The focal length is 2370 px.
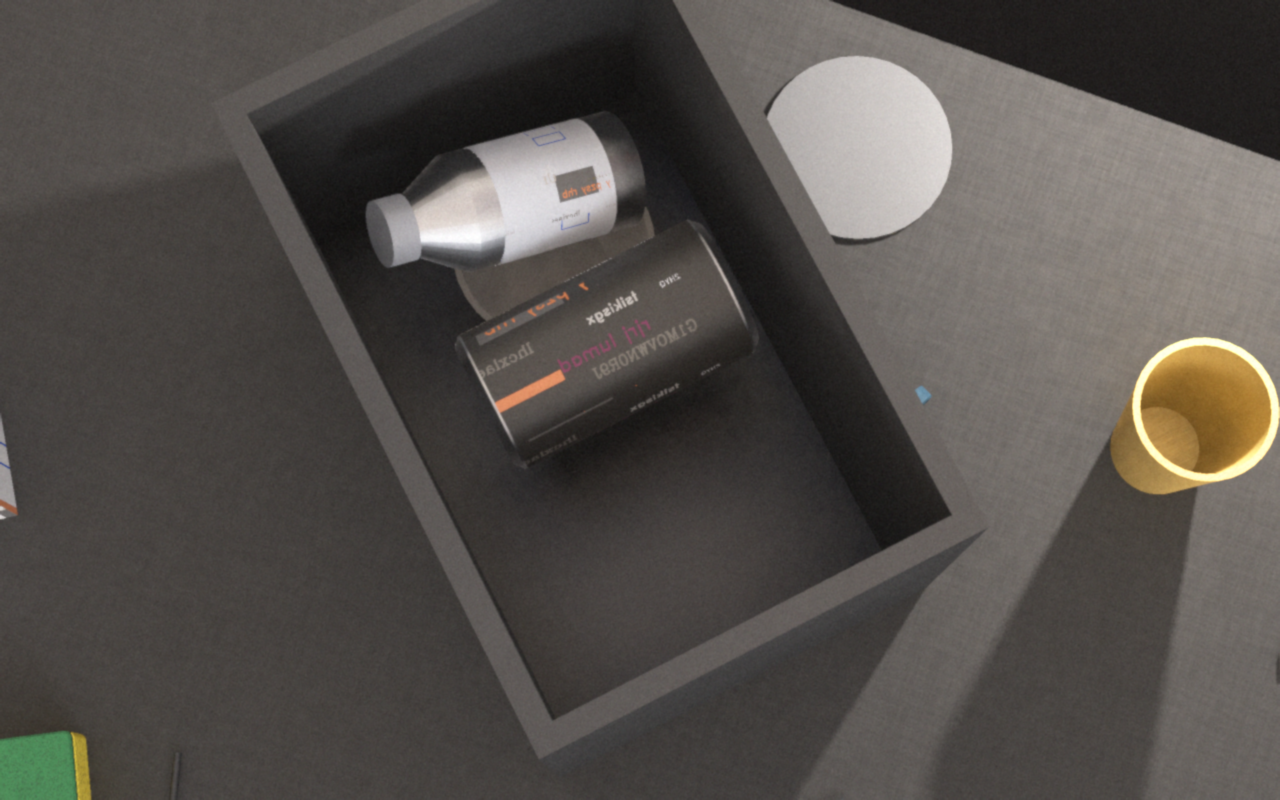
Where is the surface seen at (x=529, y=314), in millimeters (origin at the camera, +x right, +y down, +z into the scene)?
(-48, -37, 1030)

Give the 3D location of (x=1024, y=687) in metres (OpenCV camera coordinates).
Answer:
(0.186, 0.139, 1.146)

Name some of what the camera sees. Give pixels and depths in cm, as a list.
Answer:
- cup (1195,418): 115.7 cm
- coaster (864,144): 119.4 cm

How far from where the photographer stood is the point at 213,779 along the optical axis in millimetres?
1140

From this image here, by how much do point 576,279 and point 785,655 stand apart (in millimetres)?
206

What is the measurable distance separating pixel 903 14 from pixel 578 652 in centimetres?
56.2

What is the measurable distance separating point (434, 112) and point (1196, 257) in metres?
0.39

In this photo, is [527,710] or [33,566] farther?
[33,566]

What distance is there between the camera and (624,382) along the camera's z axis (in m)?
1.02

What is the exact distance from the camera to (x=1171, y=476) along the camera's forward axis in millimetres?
1075

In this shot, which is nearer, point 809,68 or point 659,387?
point 659,387

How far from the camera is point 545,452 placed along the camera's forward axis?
1037mm

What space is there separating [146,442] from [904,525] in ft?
1.25

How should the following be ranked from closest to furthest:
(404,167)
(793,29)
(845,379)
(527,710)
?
(527,710), (845,379), (404,167), (793,29)

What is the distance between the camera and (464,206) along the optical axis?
1026 millimetres

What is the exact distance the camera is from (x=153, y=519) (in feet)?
3.82

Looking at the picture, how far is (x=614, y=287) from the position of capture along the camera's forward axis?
1.03 m

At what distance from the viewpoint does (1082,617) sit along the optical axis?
1.15m
